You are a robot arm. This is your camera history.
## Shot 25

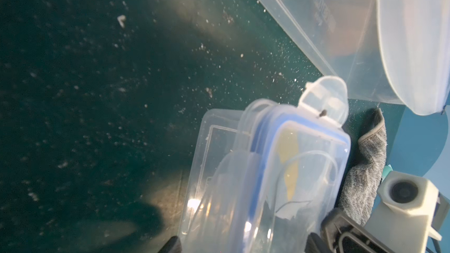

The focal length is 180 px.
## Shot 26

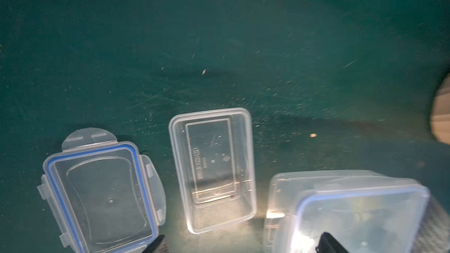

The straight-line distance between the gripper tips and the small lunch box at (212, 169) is 15.0 centimetres.
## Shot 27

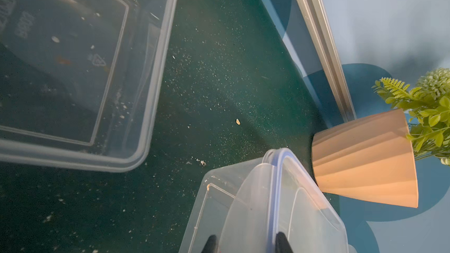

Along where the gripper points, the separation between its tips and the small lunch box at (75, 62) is 4.9 centimetres.
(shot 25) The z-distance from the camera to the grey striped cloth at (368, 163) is 27.3 centimetres.
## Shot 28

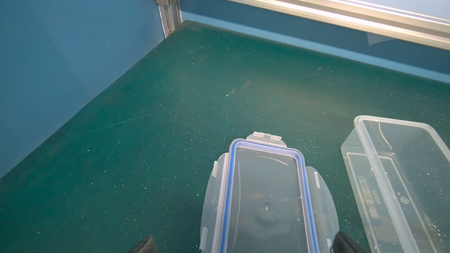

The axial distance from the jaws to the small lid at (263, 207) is 6.0 centimetres.
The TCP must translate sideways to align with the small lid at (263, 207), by 2.0 centimetres to the right.
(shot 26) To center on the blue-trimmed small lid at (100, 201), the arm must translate left.
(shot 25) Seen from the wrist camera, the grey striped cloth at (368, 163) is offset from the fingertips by 19.4 centimetres to the right.
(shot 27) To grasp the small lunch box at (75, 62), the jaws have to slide left.
